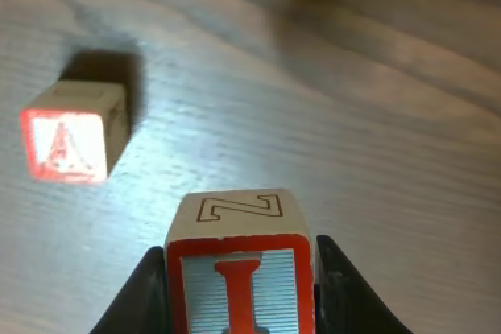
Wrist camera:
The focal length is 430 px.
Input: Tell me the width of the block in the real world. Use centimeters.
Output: 4.0
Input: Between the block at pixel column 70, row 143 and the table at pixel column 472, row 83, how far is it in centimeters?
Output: 15.6
